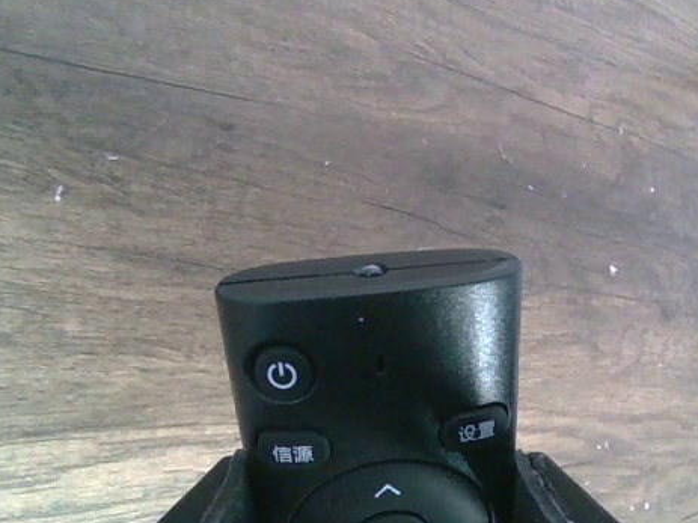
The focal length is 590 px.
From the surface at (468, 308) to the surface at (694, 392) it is 460 mm.
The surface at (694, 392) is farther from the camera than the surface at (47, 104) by 222 mm.
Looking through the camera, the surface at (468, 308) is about 74 mm away.
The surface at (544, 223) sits 367 mm from the camera.
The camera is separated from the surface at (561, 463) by 352 mm.
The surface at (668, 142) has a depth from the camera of 461 mm.
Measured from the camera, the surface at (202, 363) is 242 mm away.
